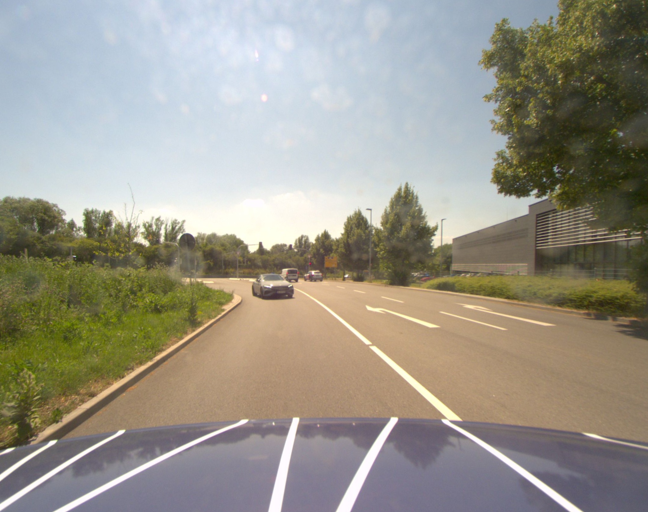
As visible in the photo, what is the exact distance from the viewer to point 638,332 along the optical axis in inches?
300

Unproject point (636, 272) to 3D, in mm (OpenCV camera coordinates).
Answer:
(8134, 486, 8503)

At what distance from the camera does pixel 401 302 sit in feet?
46.9

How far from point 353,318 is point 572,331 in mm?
5550

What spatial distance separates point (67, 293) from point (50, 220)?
62.4 m

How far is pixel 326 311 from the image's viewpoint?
11439 mm

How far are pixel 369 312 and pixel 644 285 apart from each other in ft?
23.6

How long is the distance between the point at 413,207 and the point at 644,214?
1729 cm

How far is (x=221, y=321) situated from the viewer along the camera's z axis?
9516 millimetres

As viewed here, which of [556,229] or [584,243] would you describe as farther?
[556,229]

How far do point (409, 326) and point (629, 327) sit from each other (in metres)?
5.19

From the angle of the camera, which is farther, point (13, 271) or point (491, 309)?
point (491, 309)

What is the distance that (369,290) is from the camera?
2255 centimetres

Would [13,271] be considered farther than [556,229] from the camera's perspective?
No

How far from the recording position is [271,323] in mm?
9202

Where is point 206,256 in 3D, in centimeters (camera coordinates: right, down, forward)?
(-2996, 3, 7050)

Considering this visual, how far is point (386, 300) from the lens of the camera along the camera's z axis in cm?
1515

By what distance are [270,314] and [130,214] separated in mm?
6753

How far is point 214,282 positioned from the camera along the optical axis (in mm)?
35511

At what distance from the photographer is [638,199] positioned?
882cm

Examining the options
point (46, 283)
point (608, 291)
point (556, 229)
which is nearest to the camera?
point (46, 283)

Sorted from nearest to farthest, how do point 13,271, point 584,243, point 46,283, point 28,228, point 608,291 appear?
point 13,271 < point 46,283 < point 608,291 < point 584,243 < point 28,228

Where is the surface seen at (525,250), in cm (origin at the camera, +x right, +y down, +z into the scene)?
(3446, -80, 5434)
